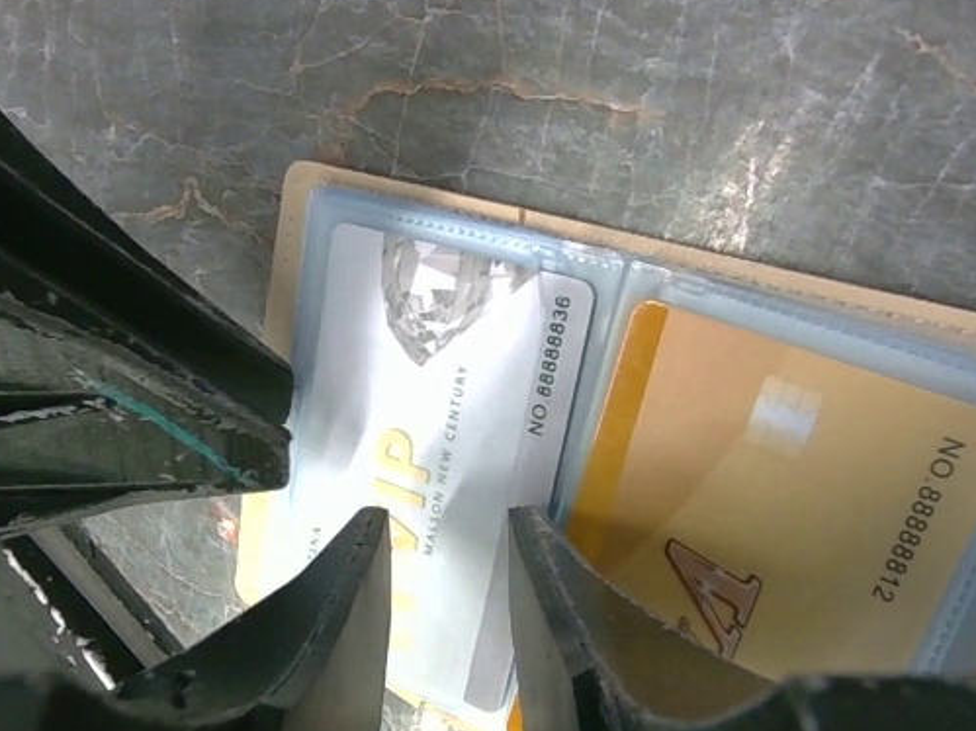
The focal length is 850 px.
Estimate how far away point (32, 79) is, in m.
0.232
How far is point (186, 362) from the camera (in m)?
0.158
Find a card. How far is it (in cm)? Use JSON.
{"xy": [793, 477], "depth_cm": 12.4}
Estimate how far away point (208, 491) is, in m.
0.158
